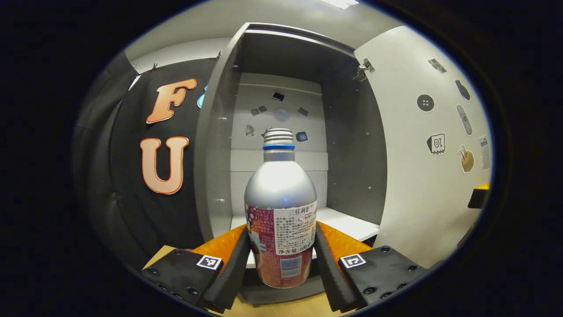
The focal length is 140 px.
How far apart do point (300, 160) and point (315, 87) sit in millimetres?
389

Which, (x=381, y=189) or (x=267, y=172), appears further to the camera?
(x=381, y=189)

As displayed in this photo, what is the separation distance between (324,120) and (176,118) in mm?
700

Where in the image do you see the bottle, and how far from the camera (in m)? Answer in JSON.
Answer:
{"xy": [280, 211], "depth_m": 0.089}

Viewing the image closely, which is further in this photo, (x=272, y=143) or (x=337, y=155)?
(x=337, y=155)

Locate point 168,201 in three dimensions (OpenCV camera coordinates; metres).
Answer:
(-0.531, 0.218, 0.484)

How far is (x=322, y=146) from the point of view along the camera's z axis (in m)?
0.516

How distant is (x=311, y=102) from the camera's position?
1.737 feet

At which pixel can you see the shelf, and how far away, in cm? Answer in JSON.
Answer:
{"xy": [347, 222], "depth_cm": 33.1}

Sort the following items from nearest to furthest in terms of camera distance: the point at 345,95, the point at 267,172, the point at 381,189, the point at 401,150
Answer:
the point at 267,172 < the point at 401,150 < the point at 381,189 < the point at 345,95

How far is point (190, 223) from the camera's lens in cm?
50.2

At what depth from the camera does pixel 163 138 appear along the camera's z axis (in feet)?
1.650

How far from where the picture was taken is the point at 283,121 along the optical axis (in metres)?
0.489

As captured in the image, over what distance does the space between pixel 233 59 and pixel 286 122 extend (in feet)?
1.058

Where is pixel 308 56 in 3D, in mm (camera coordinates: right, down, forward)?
(94, -388, 332)

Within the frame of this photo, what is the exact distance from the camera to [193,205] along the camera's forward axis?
516 mm

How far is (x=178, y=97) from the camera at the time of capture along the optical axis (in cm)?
53.9

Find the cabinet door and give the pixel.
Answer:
(422, 176)

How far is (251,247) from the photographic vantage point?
0.106 metres

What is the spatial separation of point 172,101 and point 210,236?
2.583 ft
